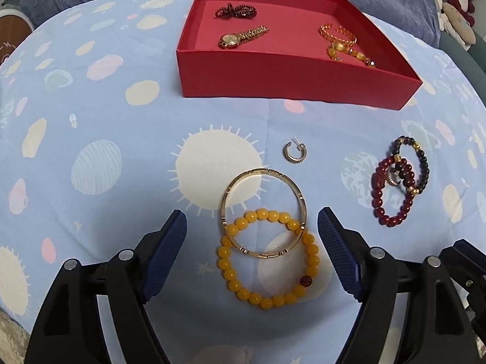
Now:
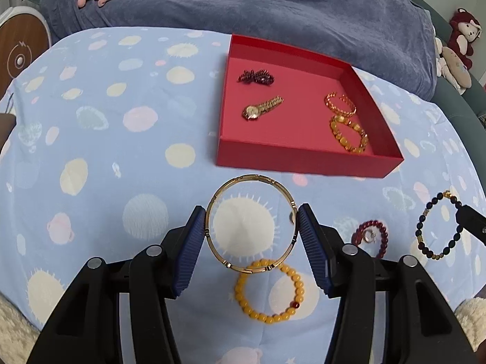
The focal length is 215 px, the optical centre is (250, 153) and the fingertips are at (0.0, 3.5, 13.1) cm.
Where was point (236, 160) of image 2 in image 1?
[206, 85]
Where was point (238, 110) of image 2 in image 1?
[213, 41]
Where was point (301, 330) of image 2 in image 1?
[311, 316]
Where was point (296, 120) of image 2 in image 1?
[285, 47]
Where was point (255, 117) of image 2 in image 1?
[233, 44]
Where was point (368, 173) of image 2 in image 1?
[382, 101]
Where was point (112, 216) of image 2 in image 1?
[63, 172]
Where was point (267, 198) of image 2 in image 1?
[250, 130]
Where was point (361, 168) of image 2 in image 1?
[372, 93]
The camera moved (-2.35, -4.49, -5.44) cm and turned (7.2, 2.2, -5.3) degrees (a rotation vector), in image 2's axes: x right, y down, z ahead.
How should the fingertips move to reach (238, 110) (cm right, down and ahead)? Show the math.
In image 1: (213, 41)
Lens distortion: too large to triangulate
Depth by eye ≈ 28.9 cm
Right of the camera = (x - centre x) × depth / focal length = (238 - 250) × 28.9 / 215 = -1.6 cm
Down from the camera = (y - centre y) × depth / focal length = (110 - 153) × 28.9 / 215 = -5.8 cm
Offset = (right, down, depth) - fingertips = (-1.6, -5.8, 28.9) - (0.0, 3.5, 13.1) = (-1.6, -9.3, 15.8) cm
Between the fingers? no
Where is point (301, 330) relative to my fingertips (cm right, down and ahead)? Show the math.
In image 1: (311, 316)
Lens distortion: too large to triangulate
Depth by eye ≈ 14.4 cm
Right of the camera ≈ 4.7 cm
Down from the camera ≈ 16.3 cm
Offset = (right, down, depth) - fingertips = (4.7, 16.3, 14.4) - (0.0, 3.5, 13.1) = (4.7, 12.8, 1.3) cm
Between the fingers? no
